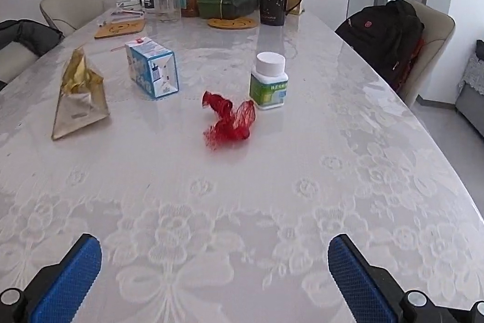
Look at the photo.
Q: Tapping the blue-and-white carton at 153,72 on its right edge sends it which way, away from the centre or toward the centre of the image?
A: Away from the centre.
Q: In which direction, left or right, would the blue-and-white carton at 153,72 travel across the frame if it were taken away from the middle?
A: Left.
